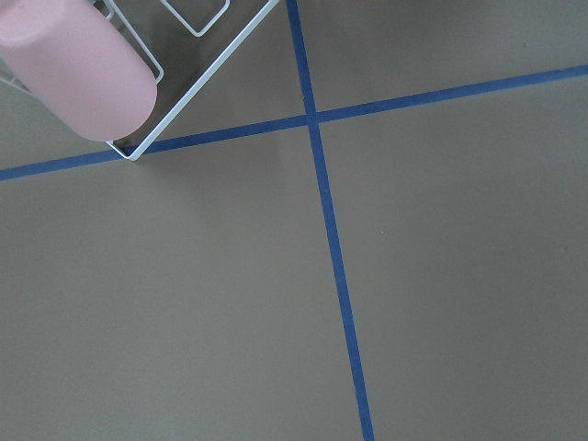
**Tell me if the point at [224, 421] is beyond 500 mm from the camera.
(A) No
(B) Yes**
(A)

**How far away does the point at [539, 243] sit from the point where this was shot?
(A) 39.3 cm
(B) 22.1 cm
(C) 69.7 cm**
(A)

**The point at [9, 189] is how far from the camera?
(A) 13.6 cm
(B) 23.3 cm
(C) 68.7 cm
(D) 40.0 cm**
(D)

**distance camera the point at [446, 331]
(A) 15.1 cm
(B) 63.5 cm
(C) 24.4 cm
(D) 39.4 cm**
(D)

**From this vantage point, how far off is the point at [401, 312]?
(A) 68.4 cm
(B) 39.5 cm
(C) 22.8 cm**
(B)

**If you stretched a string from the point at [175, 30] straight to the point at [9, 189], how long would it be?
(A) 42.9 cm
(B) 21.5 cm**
(B)

